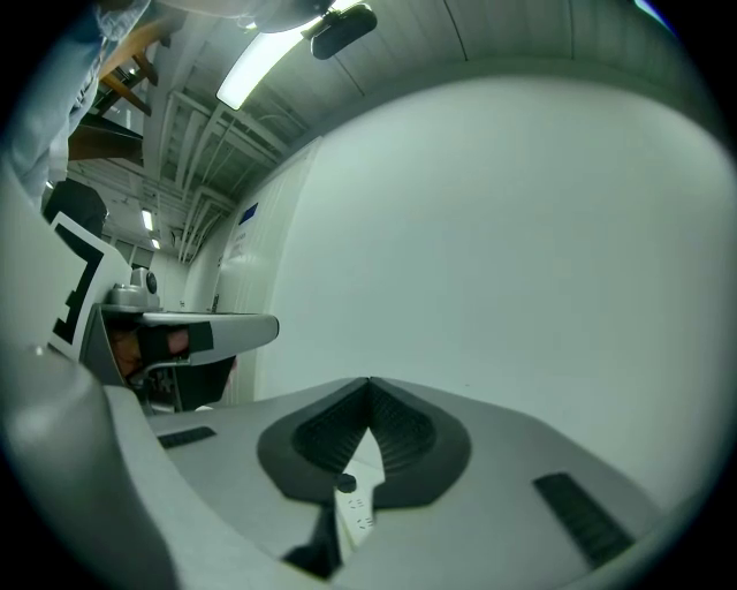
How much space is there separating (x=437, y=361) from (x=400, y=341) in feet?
0.242

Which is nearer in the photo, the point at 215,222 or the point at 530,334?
the point at 530,334

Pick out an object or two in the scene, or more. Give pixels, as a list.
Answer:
- strip [359,499]

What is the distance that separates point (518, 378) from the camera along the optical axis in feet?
0.664

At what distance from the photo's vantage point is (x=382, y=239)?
0.389 m

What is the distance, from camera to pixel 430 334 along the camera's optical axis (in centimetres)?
28.8

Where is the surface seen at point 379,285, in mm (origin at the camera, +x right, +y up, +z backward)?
(18, 15, -361)

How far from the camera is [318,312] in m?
0.419

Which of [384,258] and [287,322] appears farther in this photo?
[287,322]

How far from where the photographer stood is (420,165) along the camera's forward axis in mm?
400

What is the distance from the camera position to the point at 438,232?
0.330m

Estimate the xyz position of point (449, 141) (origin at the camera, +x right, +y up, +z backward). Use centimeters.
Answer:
(22.6, 43.4, -37.9)

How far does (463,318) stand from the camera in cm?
26.9

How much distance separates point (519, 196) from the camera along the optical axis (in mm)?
261

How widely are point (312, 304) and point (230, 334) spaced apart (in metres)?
0.348

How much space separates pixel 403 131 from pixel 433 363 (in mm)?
724

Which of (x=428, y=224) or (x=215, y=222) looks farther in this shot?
(x=215, y=222)

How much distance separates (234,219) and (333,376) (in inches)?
54.50
